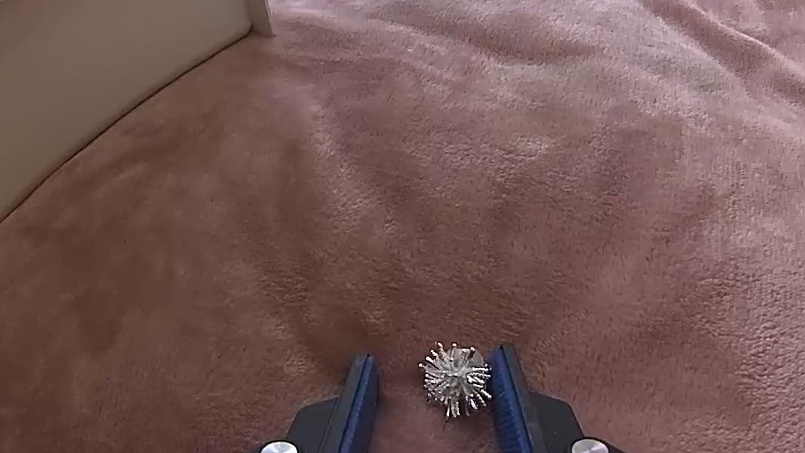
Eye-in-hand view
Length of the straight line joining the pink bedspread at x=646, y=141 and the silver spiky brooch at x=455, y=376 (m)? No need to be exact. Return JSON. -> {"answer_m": 0.11}
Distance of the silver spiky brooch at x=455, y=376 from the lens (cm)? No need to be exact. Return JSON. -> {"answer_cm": 11}
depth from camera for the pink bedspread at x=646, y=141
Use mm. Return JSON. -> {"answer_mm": 153}
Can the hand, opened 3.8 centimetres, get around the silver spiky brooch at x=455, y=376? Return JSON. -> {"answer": true}
